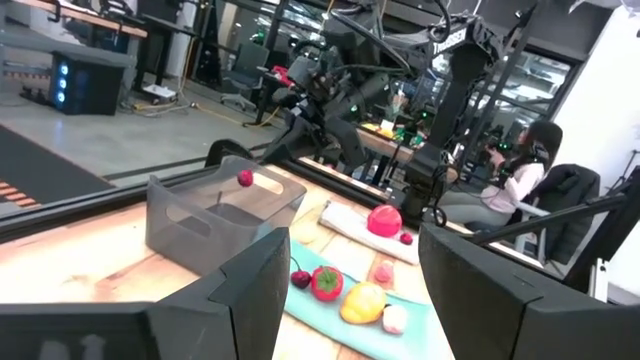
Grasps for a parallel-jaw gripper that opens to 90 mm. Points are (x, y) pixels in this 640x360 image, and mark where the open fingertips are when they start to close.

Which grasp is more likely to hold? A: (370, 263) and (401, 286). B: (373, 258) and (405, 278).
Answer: A

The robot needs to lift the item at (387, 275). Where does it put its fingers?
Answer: [[372, 266], [397, 283]]

